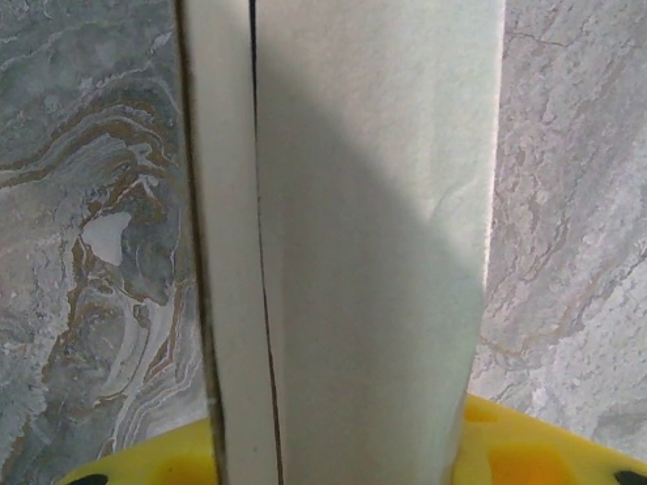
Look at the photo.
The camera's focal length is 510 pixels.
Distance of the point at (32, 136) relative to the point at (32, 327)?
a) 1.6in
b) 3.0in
b)
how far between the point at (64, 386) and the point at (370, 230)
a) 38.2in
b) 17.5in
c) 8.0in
c)
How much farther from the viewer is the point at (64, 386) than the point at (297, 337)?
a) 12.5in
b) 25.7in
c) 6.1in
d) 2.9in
c)
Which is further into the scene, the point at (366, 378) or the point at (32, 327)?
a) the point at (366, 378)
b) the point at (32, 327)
b)
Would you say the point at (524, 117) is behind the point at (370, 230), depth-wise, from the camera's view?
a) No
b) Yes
b)
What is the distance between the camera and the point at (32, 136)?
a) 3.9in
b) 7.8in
b)
